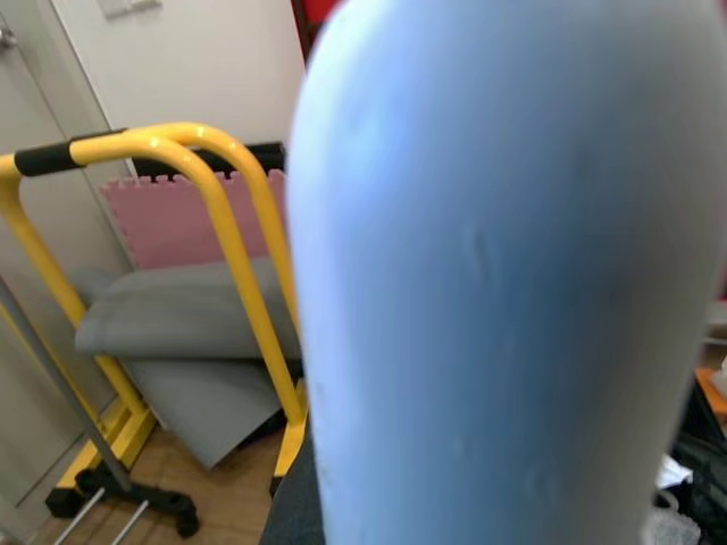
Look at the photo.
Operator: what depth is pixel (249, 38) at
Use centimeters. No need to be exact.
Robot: Somewhere near 92 cm.
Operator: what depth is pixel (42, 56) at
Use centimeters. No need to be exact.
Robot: Somewhere near 102 cm.
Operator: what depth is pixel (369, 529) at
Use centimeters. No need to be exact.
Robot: Somewhere near 6 cm.
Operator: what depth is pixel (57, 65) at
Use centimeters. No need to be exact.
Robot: Somewhere near 103 cm.
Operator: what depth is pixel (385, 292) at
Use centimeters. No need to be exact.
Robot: Somewhere near 5 cm.
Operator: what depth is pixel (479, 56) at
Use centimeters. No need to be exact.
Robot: Somewhere near 6 cm.
